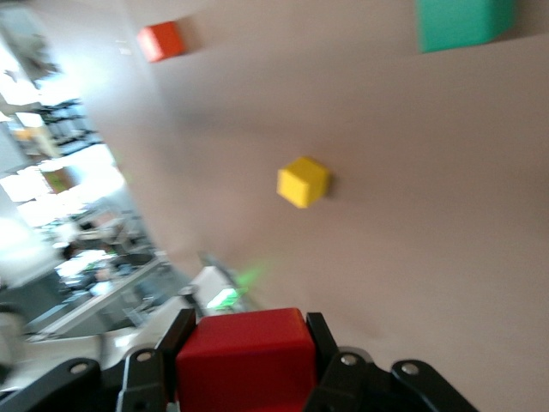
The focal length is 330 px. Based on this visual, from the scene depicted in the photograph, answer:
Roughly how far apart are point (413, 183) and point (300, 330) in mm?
311

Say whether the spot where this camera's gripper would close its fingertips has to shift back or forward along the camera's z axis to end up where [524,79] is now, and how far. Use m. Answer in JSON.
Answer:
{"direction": "forward", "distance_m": 0.102}

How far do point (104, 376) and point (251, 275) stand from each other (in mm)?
812

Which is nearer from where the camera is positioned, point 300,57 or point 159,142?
point 300,57

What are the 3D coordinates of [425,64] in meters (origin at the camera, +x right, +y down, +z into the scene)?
(0.143, -0.137, 0.316)

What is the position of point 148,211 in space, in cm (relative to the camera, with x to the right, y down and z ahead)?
(-54.9, 1.8, 142.3)

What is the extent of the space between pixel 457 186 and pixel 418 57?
0.457ft

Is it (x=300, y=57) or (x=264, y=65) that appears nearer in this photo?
(x=300, y=57)

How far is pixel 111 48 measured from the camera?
852 millimetres

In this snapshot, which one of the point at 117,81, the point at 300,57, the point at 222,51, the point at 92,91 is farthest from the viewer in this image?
the point at 92,91

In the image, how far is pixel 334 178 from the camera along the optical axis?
0.48m

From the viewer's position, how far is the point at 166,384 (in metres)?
0.12

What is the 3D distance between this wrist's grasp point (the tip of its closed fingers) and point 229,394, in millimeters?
45

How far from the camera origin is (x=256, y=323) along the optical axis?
0.469 feet

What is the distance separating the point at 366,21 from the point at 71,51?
3.831ft

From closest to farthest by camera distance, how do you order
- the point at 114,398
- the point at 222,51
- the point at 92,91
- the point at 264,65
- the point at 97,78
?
the point at 114,398 → the point at 264,65 → the point at 222,51 → the point at 97,78 → the point at 92,91

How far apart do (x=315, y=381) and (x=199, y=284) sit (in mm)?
962

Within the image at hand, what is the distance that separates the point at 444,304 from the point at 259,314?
0.39 m

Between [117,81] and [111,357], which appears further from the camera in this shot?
[117,81]

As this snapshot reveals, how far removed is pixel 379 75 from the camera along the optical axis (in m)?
0.35

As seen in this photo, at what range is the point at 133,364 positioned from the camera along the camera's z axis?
110 millimetres

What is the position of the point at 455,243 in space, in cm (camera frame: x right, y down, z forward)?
(21.1, 4.2, 38.9)

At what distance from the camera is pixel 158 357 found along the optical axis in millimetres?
116

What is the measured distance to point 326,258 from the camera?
60.4cm

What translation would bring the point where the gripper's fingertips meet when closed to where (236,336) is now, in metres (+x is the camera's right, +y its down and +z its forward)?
(-0.005, -0.008, -0.031)

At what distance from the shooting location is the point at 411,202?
406 mm

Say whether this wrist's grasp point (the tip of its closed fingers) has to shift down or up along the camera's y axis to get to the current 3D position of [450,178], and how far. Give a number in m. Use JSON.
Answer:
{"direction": "up", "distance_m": 0.090}
